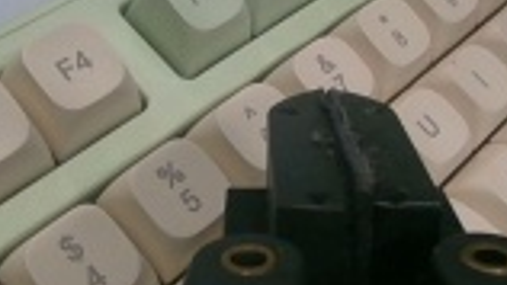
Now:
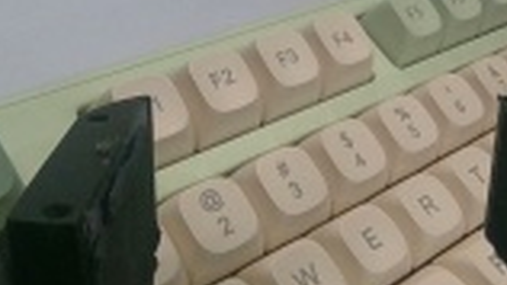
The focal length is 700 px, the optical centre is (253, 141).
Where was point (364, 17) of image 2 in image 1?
[131, 7]
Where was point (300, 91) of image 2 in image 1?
[2, 171]
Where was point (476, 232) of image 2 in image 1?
out of view
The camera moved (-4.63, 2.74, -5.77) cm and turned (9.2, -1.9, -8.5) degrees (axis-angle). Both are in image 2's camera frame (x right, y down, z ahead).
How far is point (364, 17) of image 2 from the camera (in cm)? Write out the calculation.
Match in image 1: (131, 7)
Lens distortion: small
Corrected for the turn = (131, 7) rotated by (-9.2, 1.9, 8.5) degrees = (169, 107)
Disparity in x = 169 - 364 = -195 px
Pixels from centre = 169 - 253 = -84 px
Depth = (focal length * move right - pixels from centre * move ahead) / disparity = (700 * (-4.63) - (-84) * (-5.77)) / (-195) = (-3241 - 484.68) / (-195) = -3725.68 / (-195) = 19.1 cm
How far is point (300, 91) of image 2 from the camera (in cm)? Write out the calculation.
Match in image 1: (2, 171)
Lens distortion: small
Corrected for the turn = (2, 171) rotated by (-9.2, 1.9, 8.5) degrees = (14, 248)
Disparity in x = 14 - 300 = -286 px
Pixels from centre = 14 - 253 = -239 px
Depth = (focal length * move right - pixels from centre * move ahead) / disparity = (700 * (-4.63) - (-239) * (-5.77)) / (-286) = (-3241 - 1379.03) / (-286) = -4620.03 / (-286) = 16.2 cm
